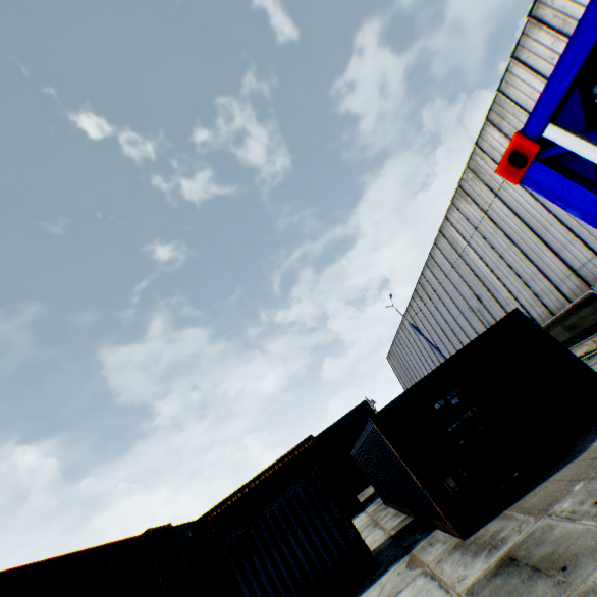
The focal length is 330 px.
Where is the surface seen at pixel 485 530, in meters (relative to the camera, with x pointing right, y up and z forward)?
(3.78, -4.68, 6.52)

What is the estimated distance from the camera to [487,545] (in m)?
5.92

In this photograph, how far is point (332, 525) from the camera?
954 centimetres

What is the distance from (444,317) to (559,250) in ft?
44.3

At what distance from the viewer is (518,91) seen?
50.6 ft

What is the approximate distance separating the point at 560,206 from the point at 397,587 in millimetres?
8655

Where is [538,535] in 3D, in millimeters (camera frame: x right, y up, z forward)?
(3787, -3735, 5105)

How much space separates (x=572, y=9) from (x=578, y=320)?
43.3 ft

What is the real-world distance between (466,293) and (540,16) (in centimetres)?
1605

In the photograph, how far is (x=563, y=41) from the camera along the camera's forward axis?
12863mm

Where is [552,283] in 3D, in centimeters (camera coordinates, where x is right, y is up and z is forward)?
(1332, 74, 1727)

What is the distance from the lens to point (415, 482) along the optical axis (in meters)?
8.03

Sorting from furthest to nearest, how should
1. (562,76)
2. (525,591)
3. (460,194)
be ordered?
(460,194) → (525,591) → (562,76)

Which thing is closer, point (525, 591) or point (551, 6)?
point (525, 591)

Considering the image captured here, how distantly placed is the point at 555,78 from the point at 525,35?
61.2 feet

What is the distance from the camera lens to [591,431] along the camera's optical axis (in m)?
7.31

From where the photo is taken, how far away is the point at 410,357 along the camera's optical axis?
133ft

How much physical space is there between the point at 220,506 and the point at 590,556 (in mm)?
24803

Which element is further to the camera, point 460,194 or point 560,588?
point 460,194

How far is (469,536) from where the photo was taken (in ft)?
22.3

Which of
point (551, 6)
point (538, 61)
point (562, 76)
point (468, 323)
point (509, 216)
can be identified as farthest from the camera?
point (468, 323)

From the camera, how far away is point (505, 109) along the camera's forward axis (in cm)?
1633

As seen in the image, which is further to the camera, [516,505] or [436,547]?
[436,547]
